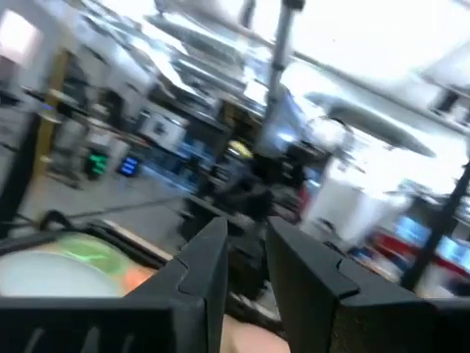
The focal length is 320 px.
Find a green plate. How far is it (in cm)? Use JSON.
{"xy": [82, 246], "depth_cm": 68.6}
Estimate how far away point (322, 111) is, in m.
4.716
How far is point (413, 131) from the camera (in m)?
4.548
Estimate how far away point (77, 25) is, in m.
4.860
